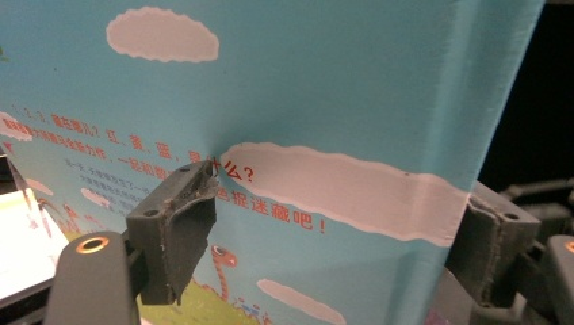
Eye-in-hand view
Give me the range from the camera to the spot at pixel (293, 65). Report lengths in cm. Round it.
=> 7 centimetres from the camera.
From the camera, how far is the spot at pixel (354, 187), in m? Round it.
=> 0.08 metres.
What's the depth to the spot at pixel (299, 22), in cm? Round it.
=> Around 7 centimetres.
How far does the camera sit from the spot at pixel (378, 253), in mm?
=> Looks like 85 millimetres.
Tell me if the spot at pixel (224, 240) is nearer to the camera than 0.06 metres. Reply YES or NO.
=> NO.
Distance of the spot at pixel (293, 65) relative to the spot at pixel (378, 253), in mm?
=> Around 58 millimetres.
